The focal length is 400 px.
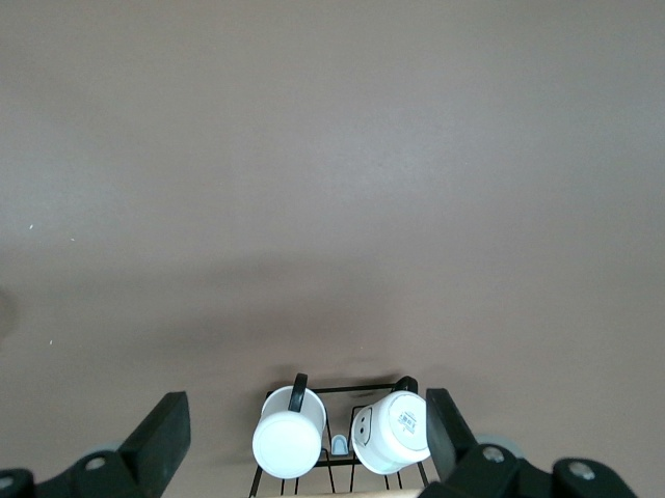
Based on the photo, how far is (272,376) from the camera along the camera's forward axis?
646 mm

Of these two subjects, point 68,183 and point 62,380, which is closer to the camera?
point 68,183

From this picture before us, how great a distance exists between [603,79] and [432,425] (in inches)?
25.78

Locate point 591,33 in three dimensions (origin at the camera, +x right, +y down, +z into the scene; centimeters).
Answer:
(37.2, -31.5, 57.7)

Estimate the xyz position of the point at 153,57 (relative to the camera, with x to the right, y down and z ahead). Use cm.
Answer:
(-26.5, -28.2, 58.1)

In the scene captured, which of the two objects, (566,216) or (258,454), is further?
(566,216)

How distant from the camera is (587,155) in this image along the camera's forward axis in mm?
600

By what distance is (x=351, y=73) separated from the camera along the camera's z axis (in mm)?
584

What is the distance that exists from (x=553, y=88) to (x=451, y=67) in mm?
155

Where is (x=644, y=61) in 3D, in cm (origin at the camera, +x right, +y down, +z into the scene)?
(45.2, -27.6, 58.3)

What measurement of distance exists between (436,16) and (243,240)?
17.05 inches

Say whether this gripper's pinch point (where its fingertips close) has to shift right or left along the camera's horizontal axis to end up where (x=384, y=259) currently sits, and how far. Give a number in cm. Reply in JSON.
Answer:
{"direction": "right", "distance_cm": 8.8}

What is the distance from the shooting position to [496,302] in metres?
0.631

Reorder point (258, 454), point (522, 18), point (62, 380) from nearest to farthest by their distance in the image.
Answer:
1. point (258, 454)
2. point (522, 18)
3. point (62, 380)

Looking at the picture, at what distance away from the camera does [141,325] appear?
0.634m

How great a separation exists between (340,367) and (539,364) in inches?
12.67

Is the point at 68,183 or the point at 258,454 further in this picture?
the point at 68,183

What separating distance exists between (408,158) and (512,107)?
0.558 feet

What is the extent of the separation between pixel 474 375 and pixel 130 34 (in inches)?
28.93

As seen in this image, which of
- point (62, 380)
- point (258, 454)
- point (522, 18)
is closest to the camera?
point (258, 454)

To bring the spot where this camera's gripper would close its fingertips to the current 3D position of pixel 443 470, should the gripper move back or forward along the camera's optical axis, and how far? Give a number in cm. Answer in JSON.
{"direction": "back", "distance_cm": 4.0}

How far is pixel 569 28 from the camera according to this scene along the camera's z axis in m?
0.576

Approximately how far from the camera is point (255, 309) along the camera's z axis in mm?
631

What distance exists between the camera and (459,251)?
0.620 meters

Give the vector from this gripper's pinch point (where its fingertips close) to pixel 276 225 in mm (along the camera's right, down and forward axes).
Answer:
(-78, -98, 450)

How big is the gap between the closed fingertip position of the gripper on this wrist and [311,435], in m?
0.394

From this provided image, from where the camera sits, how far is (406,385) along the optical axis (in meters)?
0.584
